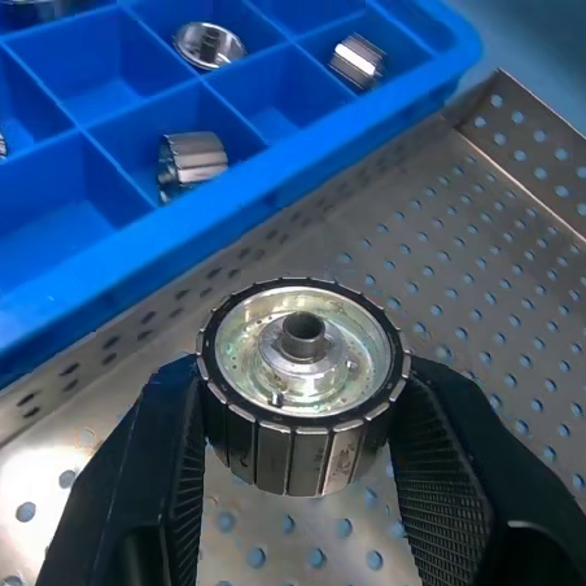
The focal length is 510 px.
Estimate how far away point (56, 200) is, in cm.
21.1
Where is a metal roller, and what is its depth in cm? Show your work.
Location: (306, 363)
Edge pixels: (304, 279), (304, 495)
Apparent size = 495 - 279 = 216 px
True size: about 3.9 cm
Depth = focal length * true size / apparent size = 510 * 3.9 / 216 = 9.2 cm
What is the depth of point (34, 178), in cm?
19.4
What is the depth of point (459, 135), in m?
0.318
